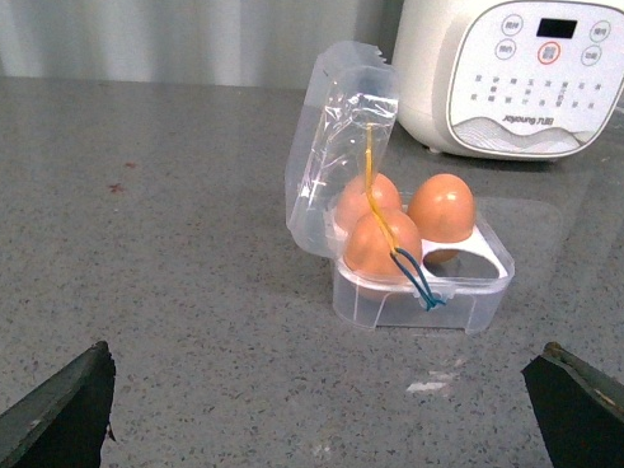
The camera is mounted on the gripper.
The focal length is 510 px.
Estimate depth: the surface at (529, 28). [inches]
About 17.4 inches.
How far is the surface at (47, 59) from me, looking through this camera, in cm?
About 68.7 centimetres.
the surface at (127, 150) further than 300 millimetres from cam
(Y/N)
Y.
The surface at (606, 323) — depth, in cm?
About 31.6 centimetres.
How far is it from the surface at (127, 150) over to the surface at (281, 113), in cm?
About 22.7 centimetres.
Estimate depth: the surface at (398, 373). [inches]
About 10.2 inches.
